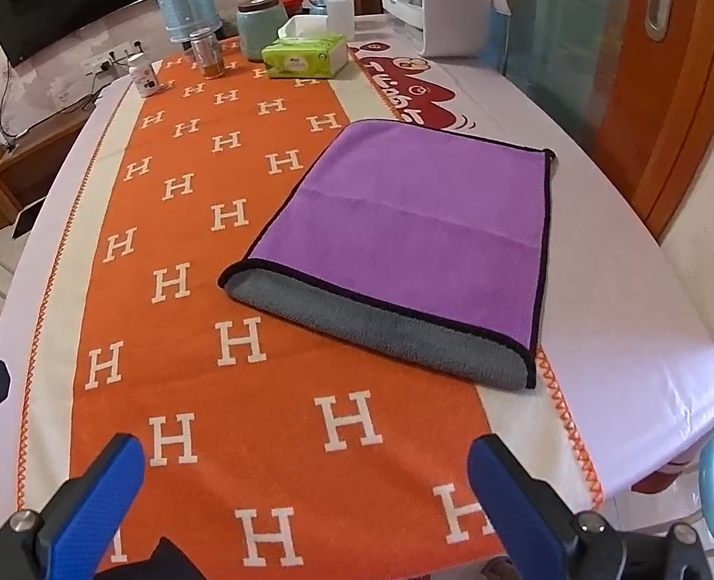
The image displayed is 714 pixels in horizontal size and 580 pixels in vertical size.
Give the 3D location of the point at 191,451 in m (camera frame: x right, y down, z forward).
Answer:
(-0.134, 0.132, 0.284)

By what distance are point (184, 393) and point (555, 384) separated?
1.067 ft

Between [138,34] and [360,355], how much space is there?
2.362 meters

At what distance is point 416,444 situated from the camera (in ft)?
0.930

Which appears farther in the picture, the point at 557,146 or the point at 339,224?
the point at 557,146

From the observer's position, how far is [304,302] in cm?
34.5

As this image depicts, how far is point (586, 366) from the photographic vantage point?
313 mm

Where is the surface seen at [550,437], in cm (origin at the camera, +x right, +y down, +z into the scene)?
(16.1, 11.4, 27.8)

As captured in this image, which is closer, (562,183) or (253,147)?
(562,183)

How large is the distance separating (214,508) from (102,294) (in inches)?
11.15

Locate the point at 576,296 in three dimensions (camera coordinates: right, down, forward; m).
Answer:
(0.223, 0.002, 0.356)

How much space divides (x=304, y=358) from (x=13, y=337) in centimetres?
39.2

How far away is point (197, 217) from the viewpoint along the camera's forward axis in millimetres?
448

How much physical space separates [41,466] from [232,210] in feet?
1.183

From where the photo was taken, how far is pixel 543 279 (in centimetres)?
36.4

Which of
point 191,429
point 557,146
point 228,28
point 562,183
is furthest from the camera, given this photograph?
point 228,28

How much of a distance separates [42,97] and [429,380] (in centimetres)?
273.6

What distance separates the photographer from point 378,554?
9.26 inches

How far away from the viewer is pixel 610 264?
378 millimetres

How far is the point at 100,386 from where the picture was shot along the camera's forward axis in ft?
1.049

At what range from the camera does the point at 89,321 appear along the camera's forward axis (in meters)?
0.367

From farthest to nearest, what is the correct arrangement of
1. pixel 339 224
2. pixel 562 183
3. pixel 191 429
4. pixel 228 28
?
pixel 228 28
pixel 562 183
pixel 339 224
pixel 191 429

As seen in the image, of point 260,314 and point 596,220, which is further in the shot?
point 596,220
